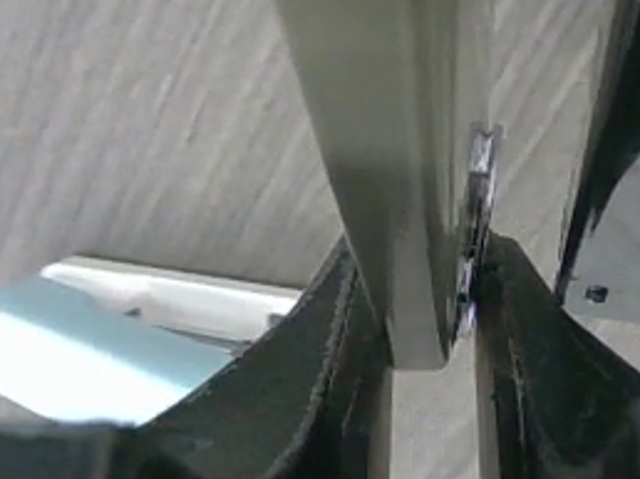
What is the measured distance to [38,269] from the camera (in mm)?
321

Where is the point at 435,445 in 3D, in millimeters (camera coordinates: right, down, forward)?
(30, 52, 254)

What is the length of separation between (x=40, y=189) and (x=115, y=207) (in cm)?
3.0

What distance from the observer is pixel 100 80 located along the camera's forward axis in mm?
278

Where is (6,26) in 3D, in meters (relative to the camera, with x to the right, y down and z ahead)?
(-0.091, -0.063, 0.292)

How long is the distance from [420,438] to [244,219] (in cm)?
7.3

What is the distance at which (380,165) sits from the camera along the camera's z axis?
0.079 m

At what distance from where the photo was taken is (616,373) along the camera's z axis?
89 mm

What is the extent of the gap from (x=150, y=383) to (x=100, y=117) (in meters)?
0.089

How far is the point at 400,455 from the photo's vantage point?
0.262m

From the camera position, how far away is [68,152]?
29.5 cm

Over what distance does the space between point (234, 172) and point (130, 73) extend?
4.1 centimetres

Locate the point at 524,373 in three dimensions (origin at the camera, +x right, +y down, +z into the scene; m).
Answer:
(0.019, 0.012, 0.090)

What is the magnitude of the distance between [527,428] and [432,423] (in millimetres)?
177

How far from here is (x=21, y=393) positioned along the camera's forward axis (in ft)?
0.899

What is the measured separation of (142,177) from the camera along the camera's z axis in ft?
0.922

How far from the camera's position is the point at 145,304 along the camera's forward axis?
0.920 feet
